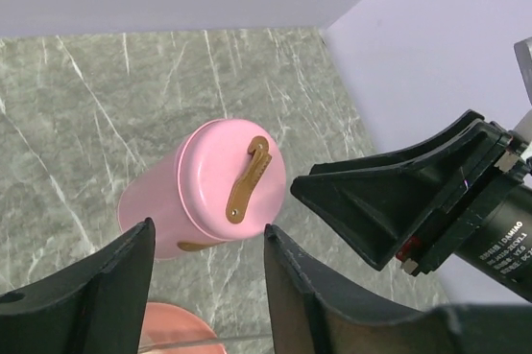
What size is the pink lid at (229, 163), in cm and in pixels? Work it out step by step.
True size ~ 10.1 cm
Edge pixels: (225, 120), (238, 238)
Size in pixels = sqrt((238 - 225)**2 + (238 - 120)**2) = 119 px
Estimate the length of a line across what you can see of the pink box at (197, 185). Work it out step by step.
True size ~ 9.5 cm
Edge pixels: (171, 152), (240, 238)
Size in pixels = sqrt((240 - 171)**2 + (238 - 152)**2) = 110 px
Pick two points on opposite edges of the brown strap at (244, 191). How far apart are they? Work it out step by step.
True size ~ 8.2 cm
Edge pixels: (232, 223), (265, 138)
Size in pixels = sqrt((265 - 232)**2 + (223 - 138)**2) = 91 px
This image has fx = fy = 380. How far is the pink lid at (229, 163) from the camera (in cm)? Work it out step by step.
Distance from the camera = focal length * true size / size in pixels = 380 * 10.1 / 119 = 32.3 cm
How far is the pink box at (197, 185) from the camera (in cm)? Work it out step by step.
Distance from the camera = focal length * true size / size in pixels = 380 * 9.5 / 110 = 32.8 cm
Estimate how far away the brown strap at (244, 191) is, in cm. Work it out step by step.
Distance from the camera = focal length * true size / size in pixels = 380 * 8.2 / 91 = 34.2 cm
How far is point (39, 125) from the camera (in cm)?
40.8
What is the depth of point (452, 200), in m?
0.203
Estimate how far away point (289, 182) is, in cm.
60.9
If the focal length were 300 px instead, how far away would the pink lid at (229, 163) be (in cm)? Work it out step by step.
Distance from the camera = focal length * true size / size in pixels = 300 * 10.1 / 119 = 25.5 cm
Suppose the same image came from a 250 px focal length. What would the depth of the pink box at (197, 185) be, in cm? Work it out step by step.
Distance from the camera = focal length * true size / size in pixels = 250 * 9.5 / 110 = 21.6 cm
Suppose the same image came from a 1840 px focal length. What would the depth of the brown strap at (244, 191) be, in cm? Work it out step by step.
Distance from the camera = focal length * true size / size in pixels = 1840 * 8.2 / 91 = 165.8 cm
